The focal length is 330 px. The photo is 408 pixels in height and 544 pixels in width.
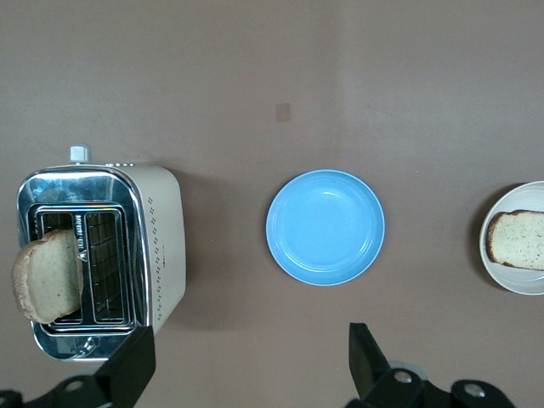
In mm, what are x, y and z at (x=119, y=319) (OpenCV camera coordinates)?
(-197, 141, 414)

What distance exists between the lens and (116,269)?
0.45m

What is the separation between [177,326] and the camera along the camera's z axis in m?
0.60

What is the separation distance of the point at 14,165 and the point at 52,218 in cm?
25.8

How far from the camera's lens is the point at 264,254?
58.1 cm

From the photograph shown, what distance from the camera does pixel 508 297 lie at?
1.930 feet

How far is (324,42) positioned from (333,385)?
60.8 centimetres

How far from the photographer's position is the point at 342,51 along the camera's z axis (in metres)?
0.53

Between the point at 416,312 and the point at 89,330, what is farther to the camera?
the point at 416,312

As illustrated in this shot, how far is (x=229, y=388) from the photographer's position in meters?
0.62

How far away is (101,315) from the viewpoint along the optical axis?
0.41 metres

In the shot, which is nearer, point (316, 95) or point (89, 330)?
point (89, 330)

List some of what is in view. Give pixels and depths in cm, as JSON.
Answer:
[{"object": "slice", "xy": [47, 276], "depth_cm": 37.6}, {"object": "toaster", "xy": [157, 246], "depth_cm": 43.3}]

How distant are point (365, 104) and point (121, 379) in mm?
529

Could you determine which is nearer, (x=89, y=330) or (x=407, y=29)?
(x=89, y=330)

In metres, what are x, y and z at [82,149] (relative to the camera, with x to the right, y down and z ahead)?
(-0.255, -0.077, 0.433)

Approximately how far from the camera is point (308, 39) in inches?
20.93

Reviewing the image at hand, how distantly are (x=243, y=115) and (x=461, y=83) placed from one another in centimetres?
36.5
